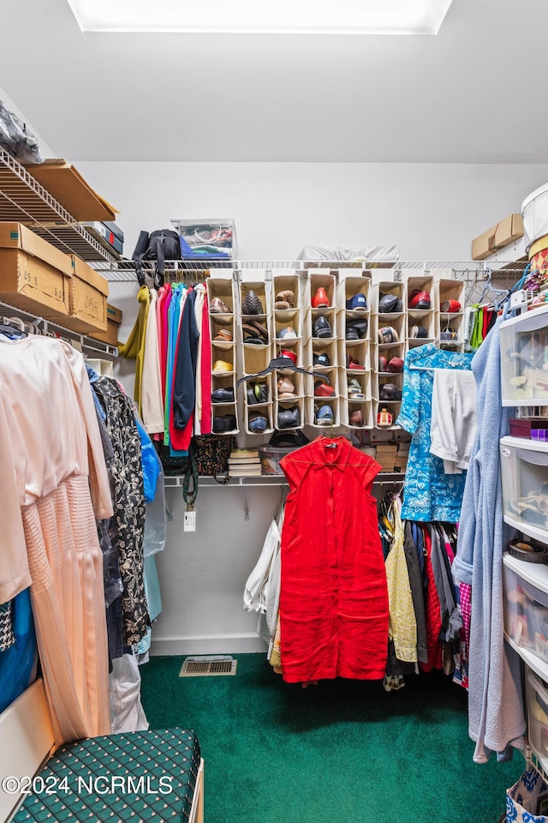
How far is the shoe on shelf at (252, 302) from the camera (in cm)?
208.4
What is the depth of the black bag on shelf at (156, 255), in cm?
212.1
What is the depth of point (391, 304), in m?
2.14
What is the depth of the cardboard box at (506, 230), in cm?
215.6
